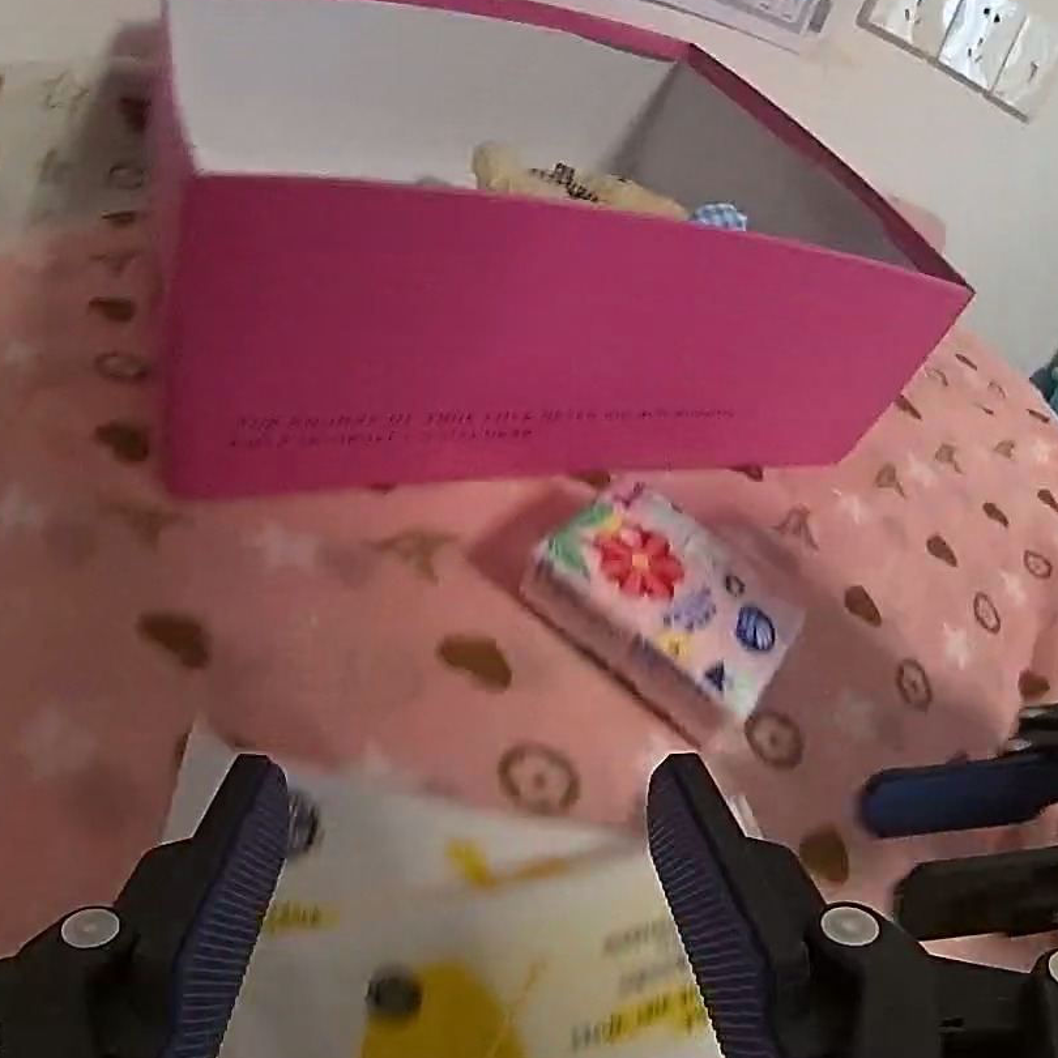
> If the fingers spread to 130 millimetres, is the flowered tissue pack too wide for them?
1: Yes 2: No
2: No
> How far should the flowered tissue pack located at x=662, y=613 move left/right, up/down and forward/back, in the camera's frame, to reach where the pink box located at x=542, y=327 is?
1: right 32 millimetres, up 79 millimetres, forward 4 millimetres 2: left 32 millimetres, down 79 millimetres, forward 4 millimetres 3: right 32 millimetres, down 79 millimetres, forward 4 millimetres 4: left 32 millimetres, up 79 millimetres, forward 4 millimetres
4: left 32 millimetres, up 79 millimetres, forward 4 millimetres
